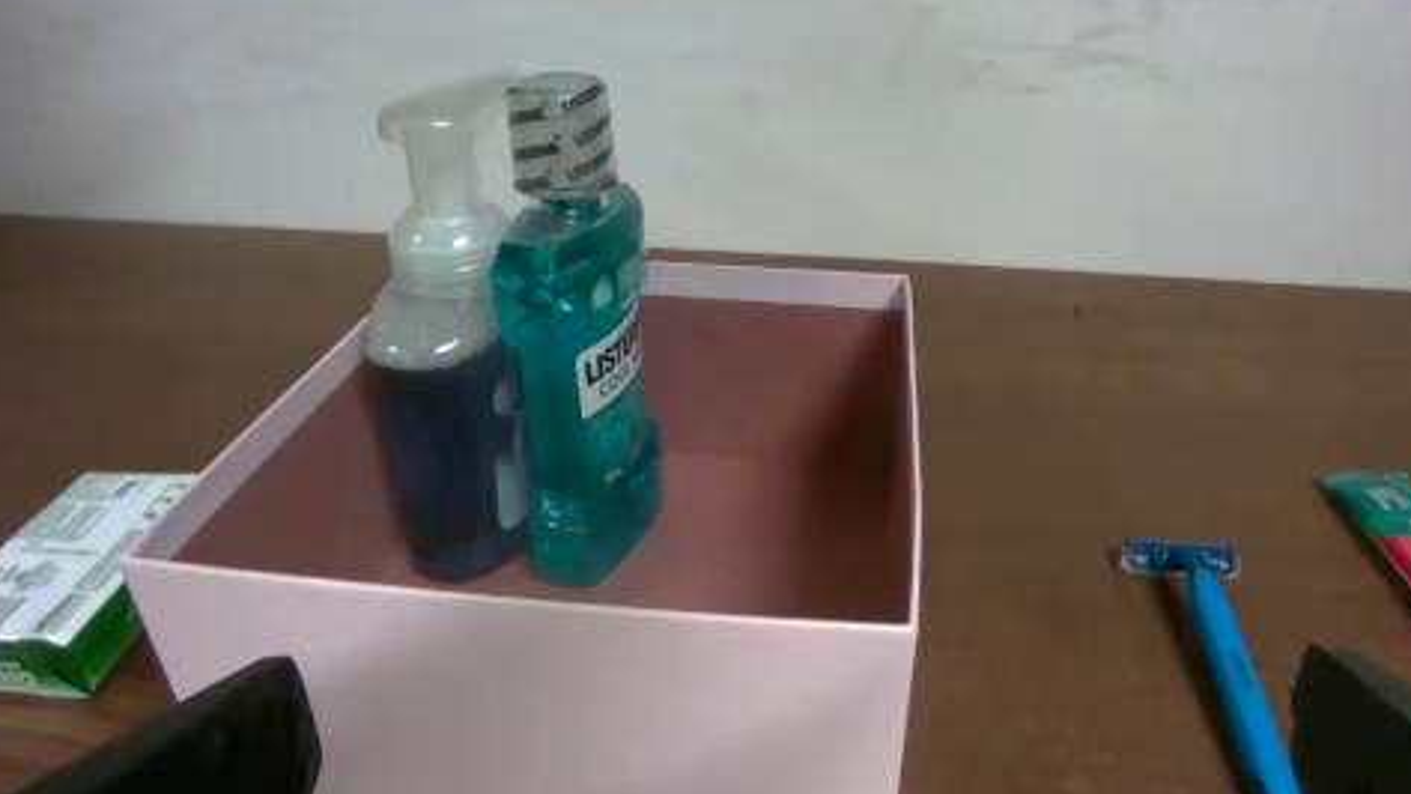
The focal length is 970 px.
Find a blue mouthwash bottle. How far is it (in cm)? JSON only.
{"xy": [571, 243], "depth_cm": 29.9}
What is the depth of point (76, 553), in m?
0.33
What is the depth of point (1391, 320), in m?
0.57
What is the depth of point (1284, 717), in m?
0.31
